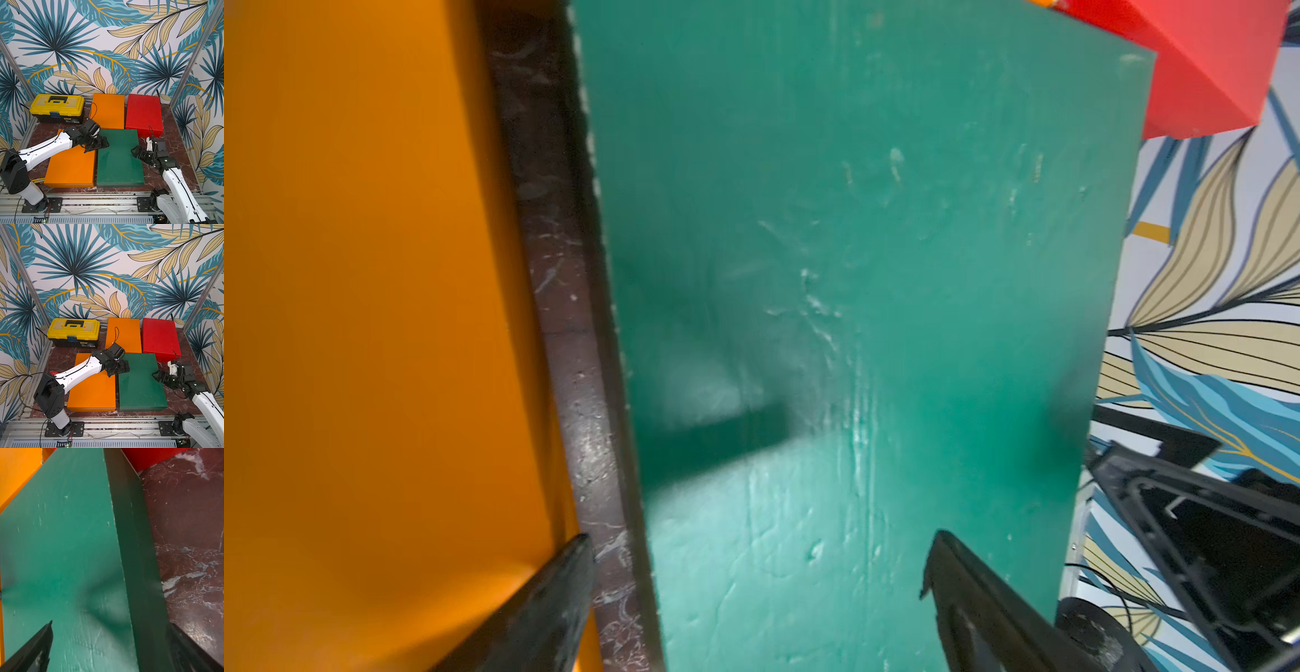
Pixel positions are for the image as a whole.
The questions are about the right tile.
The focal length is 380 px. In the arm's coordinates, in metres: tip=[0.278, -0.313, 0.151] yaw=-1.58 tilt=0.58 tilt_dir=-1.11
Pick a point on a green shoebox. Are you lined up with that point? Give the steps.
Green shoebox: at (865, 321)
Spot straight below the gripper: (732, 508)
Offset right in the image ≈ 0.047 m
Offset up in the image ≈ 0.047 m
Image right, in the arm's axes = (cos(yaw), sin(yaw)) = (cos(-1.58), sin(-1.58)) = (-0.009, -1.000)
Image up, in the arm's axes = (-sin(yaw), cos(yaw)) = (1.000, -0.009)
Move = offset right × image right + offset up × image up = 0.047 × (-0.009, -1.000) + 0.047 × (1.000, -0.009) = (0.047, -0.047) m
Goal = tip + move = (0.278, -0.313) + (0.047, -0.047) = (0.325, -0.360) m
Length of the move = √(0.047² + (-0.047)²) = 0.066 m
Lined up (within 0.02 m)? 0.066 ≥ 0.02, so no
